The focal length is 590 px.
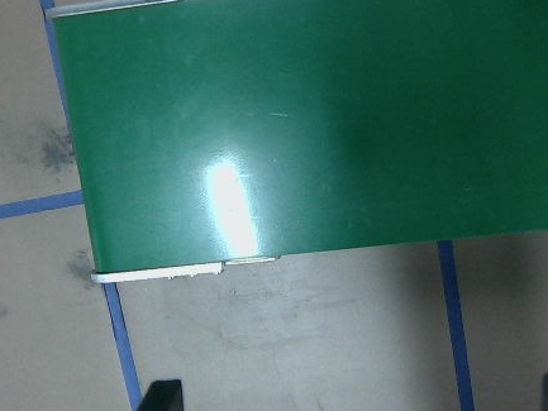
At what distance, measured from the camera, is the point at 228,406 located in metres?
0.448

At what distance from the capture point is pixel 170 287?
43.6cm

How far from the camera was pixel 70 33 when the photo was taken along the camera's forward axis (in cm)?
34.0

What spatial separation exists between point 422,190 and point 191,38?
159 mm

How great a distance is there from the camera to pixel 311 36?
327 millimetres

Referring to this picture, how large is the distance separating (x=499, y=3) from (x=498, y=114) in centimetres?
6.1

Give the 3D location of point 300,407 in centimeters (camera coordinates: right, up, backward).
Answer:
(2.0, -15.0, -44.1)

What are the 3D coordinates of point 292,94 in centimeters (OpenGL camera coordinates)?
(1.1, 6.4, -33.4)

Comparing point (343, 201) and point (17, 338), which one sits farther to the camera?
point (17, 338)

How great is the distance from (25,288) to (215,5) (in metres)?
0.261

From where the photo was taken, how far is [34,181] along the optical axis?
0.434m

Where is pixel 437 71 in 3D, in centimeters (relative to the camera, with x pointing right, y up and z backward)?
(9.2, 7.6, -32.2)

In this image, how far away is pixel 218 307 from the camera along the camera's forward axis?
0.434m

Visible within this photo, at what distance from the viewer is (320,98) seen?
1.092 feet

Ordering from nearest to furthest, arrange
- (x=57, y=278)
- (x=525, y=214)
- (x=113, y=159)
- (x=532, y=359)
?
(x=525, y=214) < (x=113, y=159) < (x=532, y=359) < (x=57, y=278)

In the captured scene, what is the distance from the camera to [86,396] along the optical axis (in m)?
0.461

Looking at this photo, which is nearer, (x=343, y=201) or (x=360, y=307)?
(x=343, y=201)

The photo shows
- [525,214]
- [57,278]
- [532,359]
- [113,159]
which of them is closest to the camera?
[525,214]

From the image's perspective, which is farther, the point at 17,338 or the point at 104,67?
the point at 17,338

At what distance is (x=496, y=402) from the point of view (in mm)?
421

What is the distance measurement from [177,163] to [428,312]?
20.6 cm

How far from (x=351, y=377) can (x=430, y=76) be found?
0.228m
